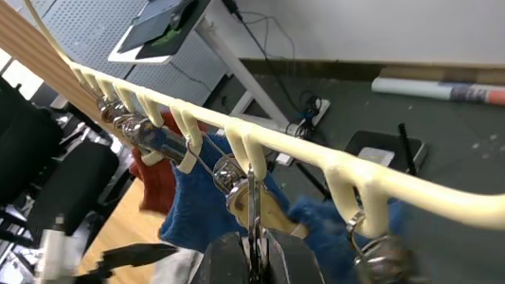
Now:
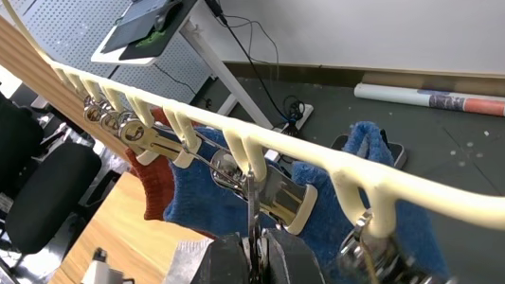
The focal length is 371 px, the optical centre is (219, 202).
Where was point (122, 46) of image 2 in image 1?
[139, 46]
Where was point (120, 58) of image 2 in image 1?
[137, 57]
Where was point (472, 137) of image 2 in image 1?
[495, 130]
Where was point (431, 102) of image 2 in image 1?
[452, 95]
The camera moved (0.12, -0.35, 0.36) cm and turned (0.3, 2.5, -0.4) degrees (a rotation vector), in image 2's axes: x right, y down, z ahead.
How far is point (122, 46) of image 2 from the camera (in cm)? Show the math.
In image 1: (139, 46)
Lens distortion: small
With the camera's turn undone = (139, 46) rotated by (-0.3, -2.5, 0.4) degrees = (123, 46)
Parallax in x = 123 - 122 = 1 px, too small to triangulate
Depth by eye: about 118.5 cm
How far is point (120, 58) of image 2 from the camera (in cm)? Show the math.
In image 1: (137, 57)
Lens distortion: small
With the camera's turn undone = (137, 57) rotated by (-0.3, -2.5, 0.4) degrees = (121, 57)
Parallax in x = 121 - 120 = 1 px, too small to triangulate
Depth by eye: about 115.4 cm
